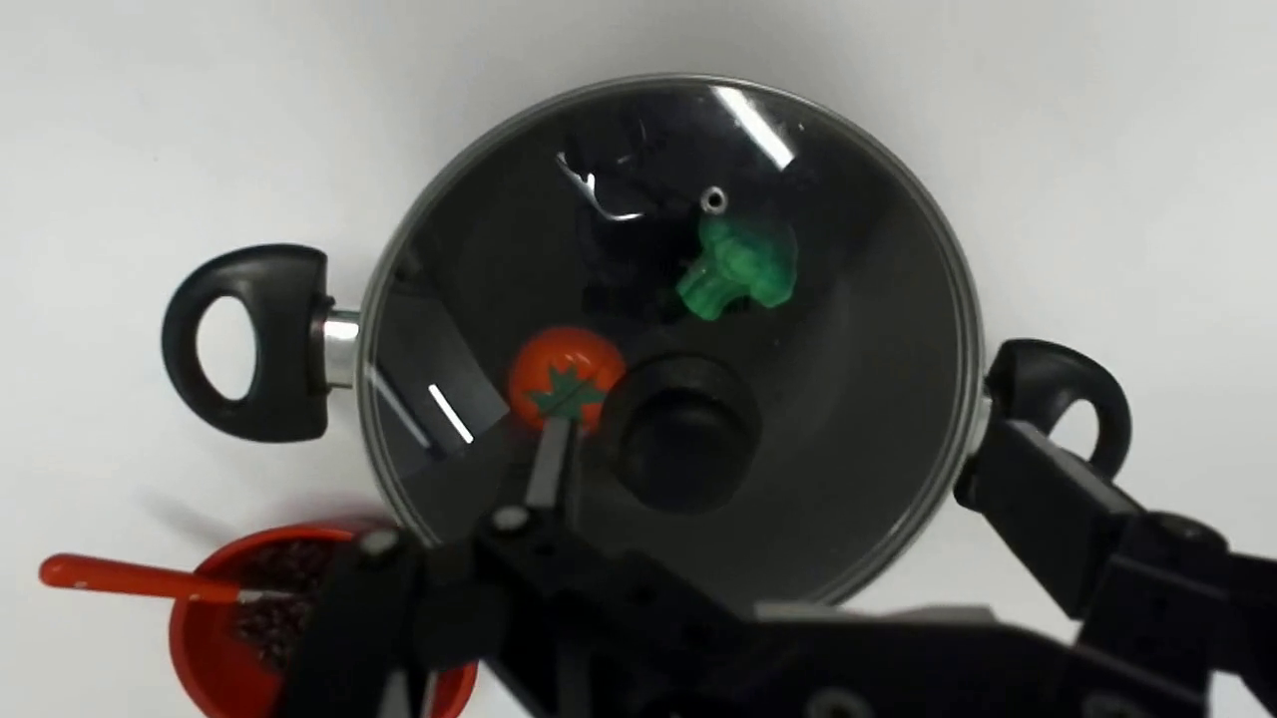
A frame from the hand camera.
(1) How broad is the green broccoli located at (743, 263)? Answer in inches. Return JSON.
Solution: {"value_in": 2.0}
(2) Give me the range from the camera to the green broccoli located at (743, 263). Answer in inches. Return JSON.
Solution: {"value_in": 13.3}
